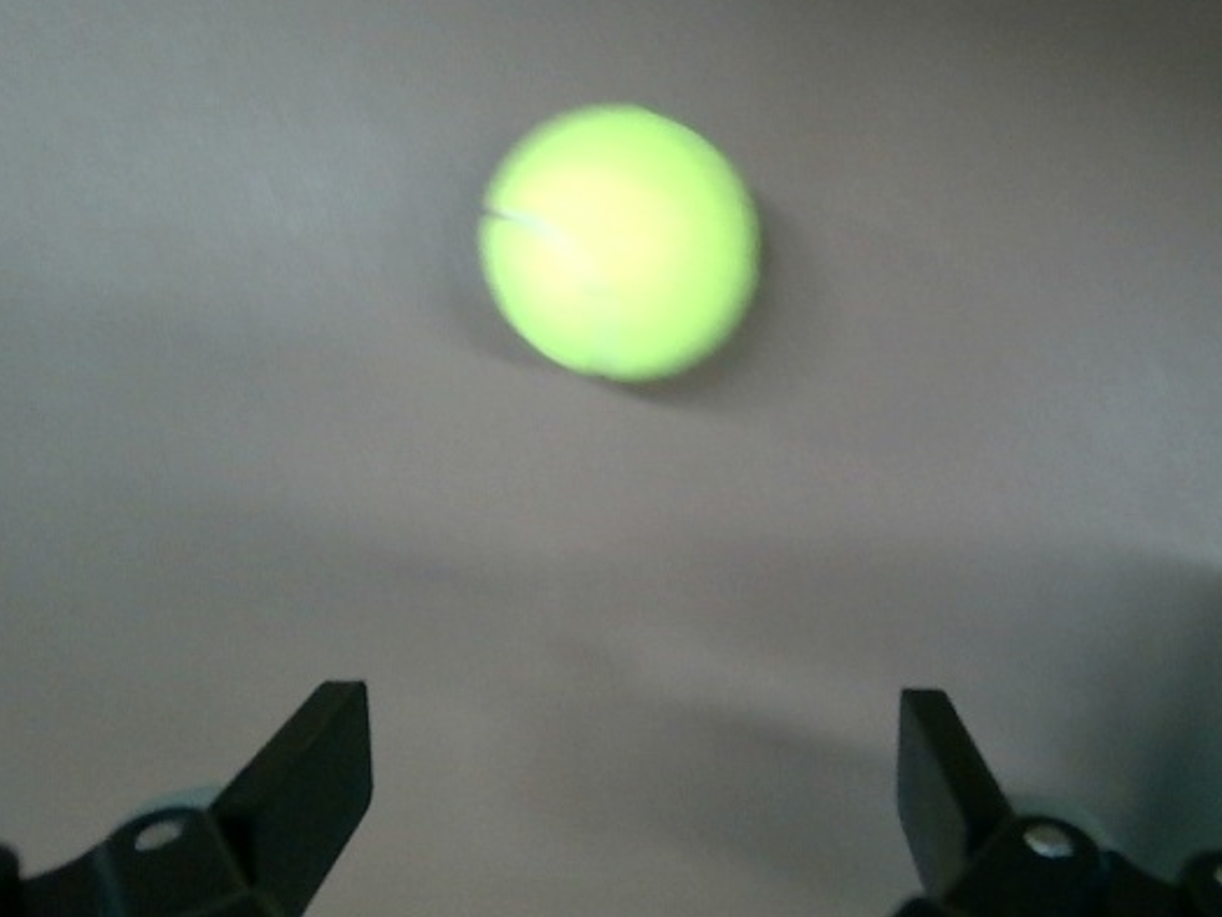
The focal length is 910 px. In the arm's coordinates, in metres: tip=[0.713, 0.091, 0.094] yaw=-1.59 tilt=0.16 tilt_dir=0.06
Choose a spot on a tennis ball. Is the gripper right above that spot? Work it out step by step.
Tennis ball: pixel (619, 222)
Spot straight below the gripper: (664, 603)
Gap right in the image ≈ -0.007 m
Gap up in the image ≈ 0.098 m
Image right, in the arm's axes = (cos(yaw), sin(yaw)) = (cos(-1.59), sin(-1.59)) = (-0.019, -1.000)
Image up, in the arm's axes = (-sin(yaw), cos(yaw)) = (1.000, -0.019)
Move = gap right × image right + gap up × image up = -0.007 × (-0.019, -1.000) + 0.098 × (1.000, -0.019) = (0.098, 0.005) m
New position = tip + move = (0.713, 0.091) + (0.098, 0.005) = (0.811, 0.096) m
Distance to move = √(0.098² + 0.005²) = 0.098 m
Lined up (within 0.02 m)? 0.098 ≥ 0.02, so no
